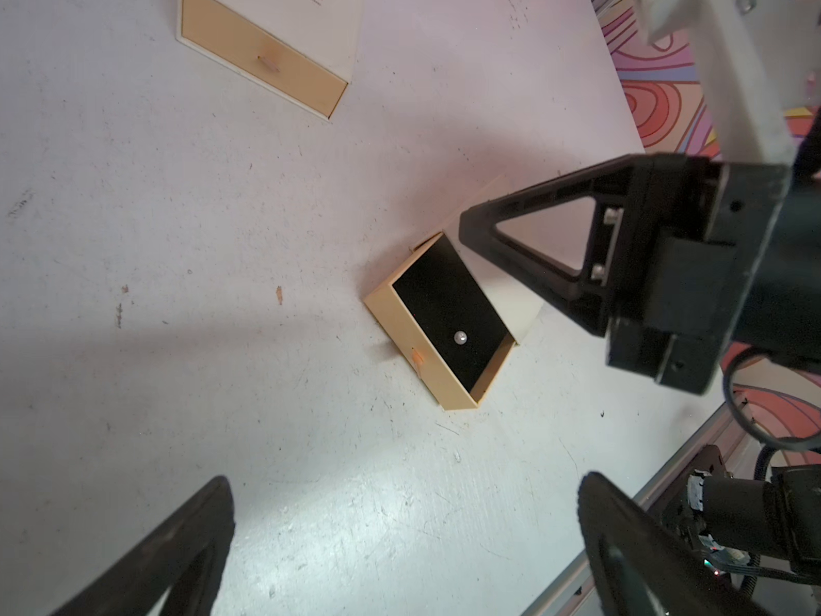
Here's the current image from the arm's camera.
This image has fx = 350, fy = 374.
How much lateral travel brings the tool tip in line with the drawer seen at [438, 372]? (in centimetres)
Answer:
My estimate is 2 centimeters to the right.
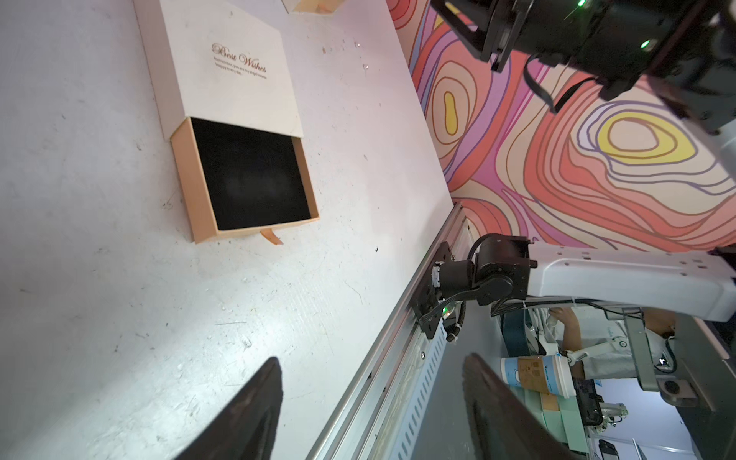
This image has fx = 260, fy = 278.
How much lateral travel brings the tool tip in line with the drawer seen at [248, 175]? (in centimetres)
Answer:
My estimate is 9 centimeters to the left.
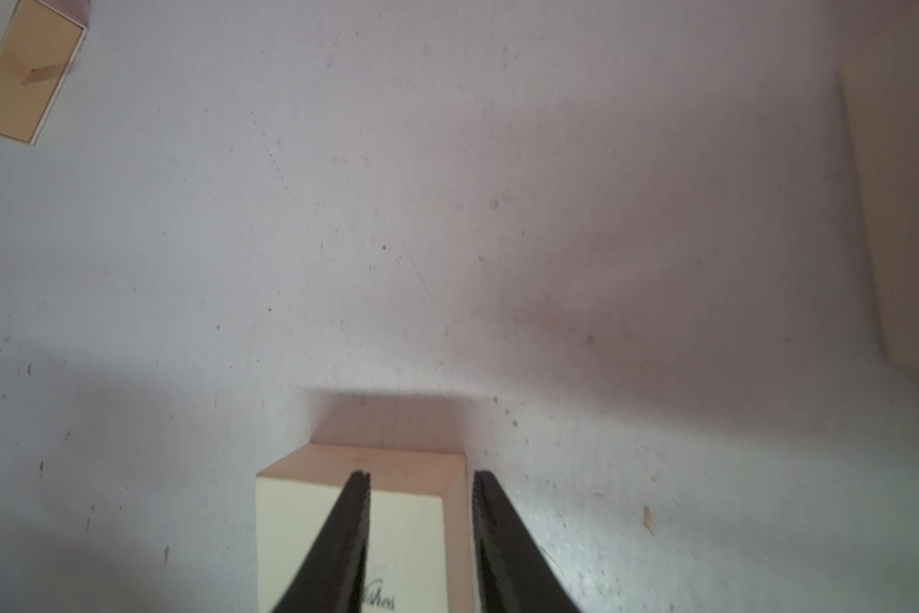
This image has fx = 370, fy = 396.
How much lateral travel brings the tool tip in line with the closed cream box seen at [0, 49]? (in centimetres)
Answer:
My estimate is 26 centimeters to the left.
